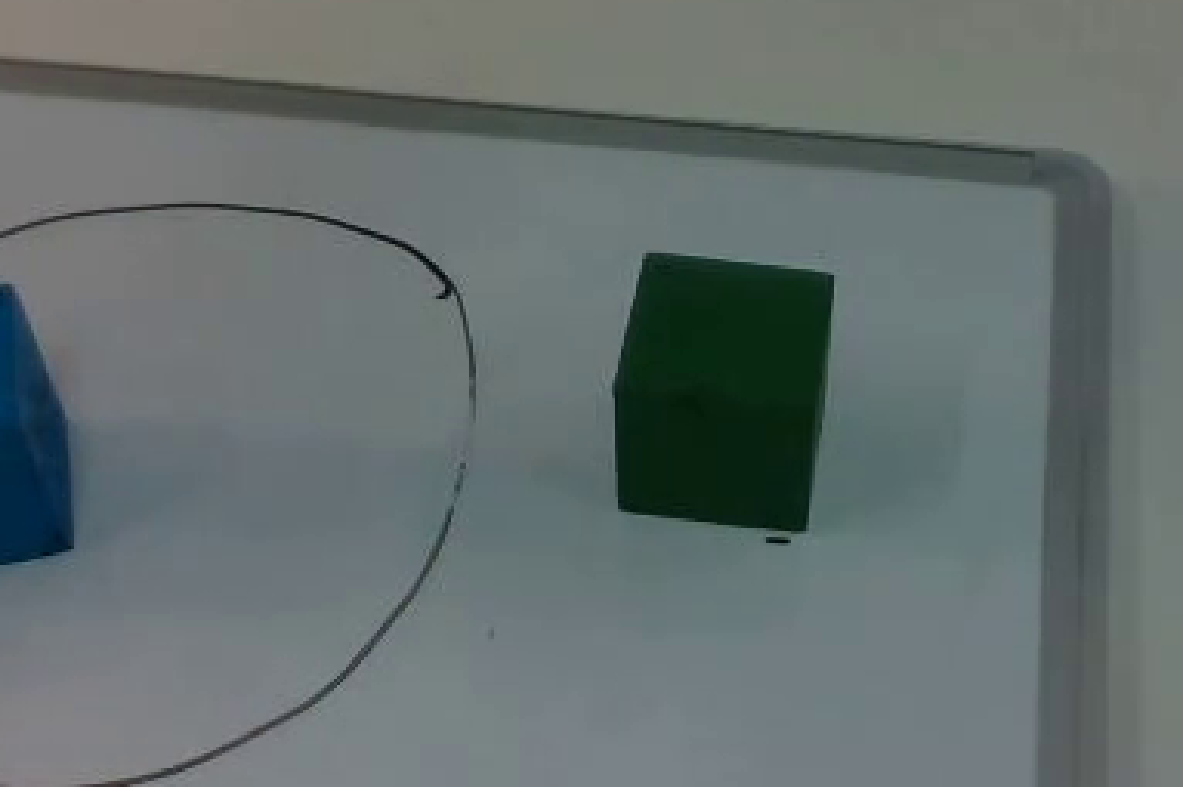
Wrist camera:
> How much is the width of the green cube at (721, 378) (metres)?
0.050 metres.
